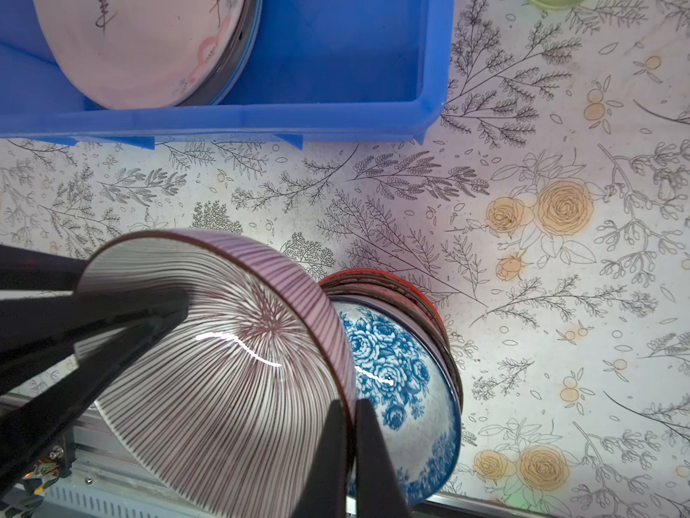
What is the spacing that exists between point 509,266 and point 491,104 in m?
0.12

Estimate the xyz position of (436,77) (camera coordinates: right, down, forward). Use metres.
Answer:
(0.044, -0.081, 0.136)

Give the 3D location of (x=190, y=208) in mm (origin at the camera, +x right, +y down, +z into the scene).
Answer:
(-153, -47, 293)

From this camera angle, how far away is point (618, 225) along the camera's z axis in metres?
0.21

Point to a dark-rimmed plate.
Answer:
[244,54]

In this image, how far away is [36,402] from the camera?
103 millimetres

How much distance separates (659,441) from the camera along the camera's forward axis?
221 millimetres

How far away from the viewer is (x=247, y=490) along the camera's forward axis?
12.9 centimetres

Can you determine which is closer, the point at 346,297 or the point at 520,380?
the point at 346,297

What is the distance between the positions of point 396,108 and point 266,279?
107 mm

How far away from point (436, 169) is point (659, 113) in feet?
0.49

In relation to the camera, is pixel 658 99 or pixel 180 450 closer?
pixel 180 450

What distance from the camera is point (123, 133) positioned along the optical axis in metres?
0.18

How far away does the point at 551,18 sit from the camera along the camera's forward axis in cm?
20.0

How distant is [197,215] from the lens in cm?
29.3

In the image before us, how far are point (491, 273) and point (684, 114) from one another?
0.16 m

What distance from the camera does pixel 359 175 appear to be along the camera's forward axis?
0.814 feet

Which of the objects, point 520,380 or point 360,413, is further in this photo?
point 520,380
